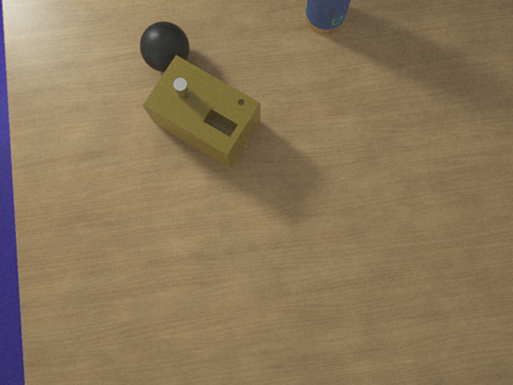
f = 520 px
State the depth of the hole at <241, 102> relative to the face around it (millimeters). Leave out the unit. 4
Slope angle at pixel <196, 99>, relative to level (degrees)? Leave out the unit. 0
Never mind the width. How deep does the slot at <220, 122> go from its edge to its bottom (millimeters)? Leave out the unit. 20
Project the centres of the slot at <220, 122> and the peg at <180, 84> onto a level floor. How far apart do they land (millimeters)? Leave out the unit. 61
